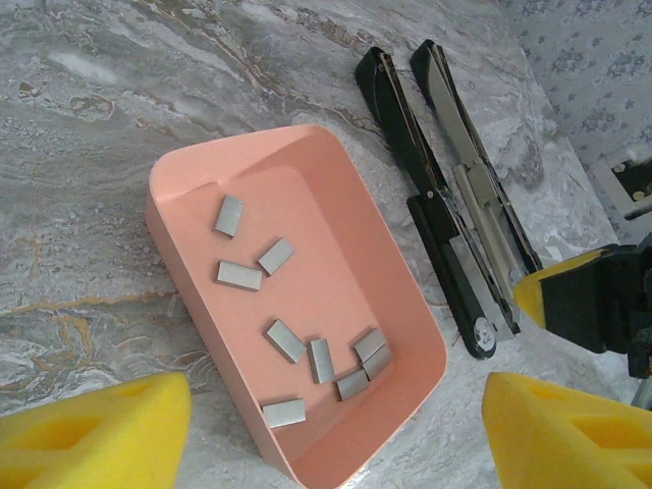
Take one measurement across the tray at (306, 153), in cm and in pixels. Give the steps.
True size ~ 18.2 cm
Opposite edges: (221, 139), (379, 448)
Apparent size = sqrt((379 - 221)**2 + (448 - 139)**2) = 347 px
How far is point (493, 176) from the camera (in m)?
0.398
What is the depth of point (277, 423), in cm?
21.8
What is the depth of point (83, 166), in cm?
20.8
